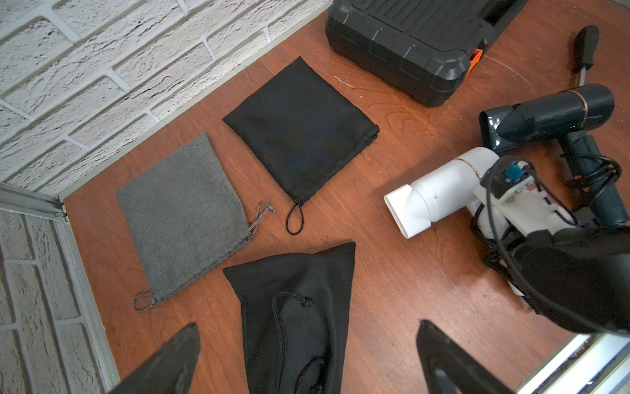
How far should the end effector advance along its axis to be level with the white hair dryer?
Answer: 22.7 cm.
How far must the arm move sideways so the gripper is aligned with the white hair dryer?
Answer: 18.6 cm right.
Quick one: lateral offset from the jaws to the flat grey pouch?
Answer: 23.1 cm left.
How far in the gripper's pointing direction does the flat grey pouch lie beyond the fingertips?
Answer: 29.2 cm.
